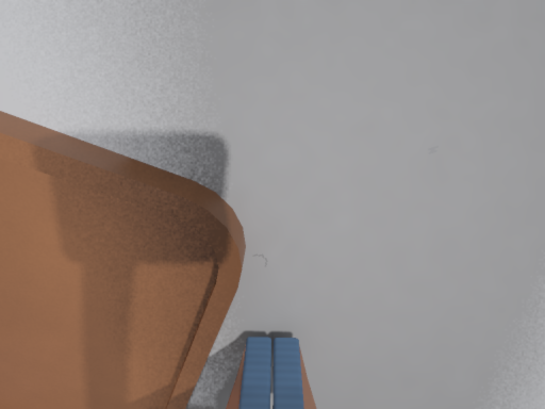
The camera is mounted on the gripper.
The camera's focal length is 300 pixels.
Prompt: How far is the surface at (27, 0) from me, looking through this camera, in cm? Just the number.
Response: 6.7

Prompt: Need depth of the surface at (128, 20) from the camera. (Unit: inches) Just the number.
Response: 2.7

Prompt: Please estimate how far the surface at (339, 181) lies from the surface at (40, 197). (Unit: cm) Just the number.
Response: 8.4

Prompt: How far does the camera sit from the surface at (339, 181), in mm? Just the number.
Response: 84

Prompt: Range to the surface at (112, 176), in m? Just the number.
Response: 0.072

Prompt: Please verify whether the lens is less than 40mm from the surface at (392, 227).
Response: nope

